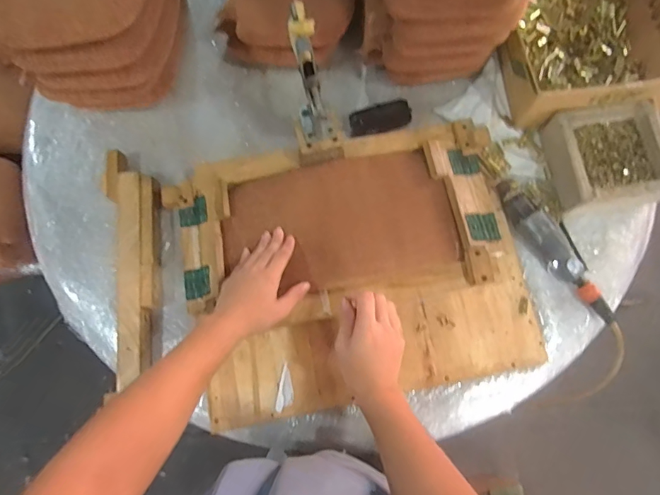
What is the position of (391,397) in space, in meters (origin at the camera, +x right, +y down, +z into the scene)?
(0.072, 0.173, 0.499)

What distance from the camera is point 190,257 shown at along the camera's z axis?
2.278 ft

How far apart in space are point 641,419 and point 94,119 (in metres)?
1.751

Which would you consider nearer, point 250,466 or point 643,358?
point 250,466

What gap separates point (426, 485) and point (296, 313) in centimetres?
31.1

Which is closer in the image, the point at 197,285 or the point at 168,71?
the point at 197,285

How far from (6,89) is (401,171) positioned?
1.219 metres

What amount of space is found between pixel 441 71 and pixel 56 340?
157.1 centimetres

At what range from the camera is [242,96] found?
2.716 ft

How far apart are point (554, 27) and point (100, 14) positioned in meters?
0.771

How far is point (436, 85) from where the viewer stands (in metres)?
0.817

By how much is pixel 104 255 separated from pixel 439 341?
0.585 metres

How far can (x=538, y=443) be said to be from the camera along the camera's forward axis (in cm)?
132.0

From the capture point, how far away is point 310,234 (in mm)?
675

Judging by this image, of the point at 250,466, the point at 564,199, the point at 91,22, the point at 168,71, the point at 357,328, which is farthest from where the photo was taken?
the point at 168,71

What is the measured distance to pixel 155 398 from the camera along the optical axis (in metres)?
0.446

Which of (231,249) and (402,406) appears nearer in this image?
(402,406)

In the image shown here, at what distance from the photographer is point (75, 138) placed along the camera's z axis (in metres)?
0.817

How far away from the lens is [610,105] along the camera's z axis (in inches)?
27.70

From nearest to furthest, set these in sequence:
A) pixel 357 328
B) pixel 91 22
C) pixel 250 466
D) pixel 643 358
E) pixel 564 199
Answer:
pixel 250 466
pixel 357 328
pixel 91 22
pixel 564 199
pixel 643 358

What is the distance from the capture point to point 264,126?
0.814m

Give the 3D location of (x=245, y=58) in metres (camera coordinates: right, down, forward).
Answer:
(-0.153, -0.343, 0.792)

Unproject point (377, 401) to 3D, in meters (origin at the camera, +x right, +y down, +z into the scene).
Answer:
(0.056, 0.179, 0.504)
